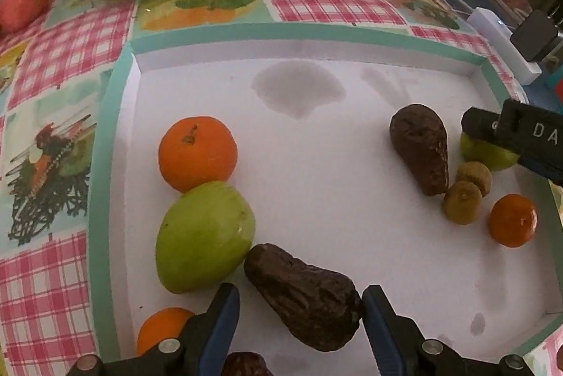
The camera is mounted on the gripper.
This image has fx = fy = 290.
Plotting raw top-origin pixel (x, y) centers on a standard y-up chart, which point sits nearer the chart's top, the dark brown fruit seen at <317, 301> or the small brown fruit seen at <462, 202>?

the dark brown fruit

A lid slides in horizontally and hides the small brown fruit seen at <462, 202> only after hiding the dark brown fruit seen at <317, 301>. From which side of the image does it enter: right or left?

left

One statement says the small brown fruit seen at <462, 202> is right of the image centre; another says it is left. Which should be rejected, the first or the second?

the second

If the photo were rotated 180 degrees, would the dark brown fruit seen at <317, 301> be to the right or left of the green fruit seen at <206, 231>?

left

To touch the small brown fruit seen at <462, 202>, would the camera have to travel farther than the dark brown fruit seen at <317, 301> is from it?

yes

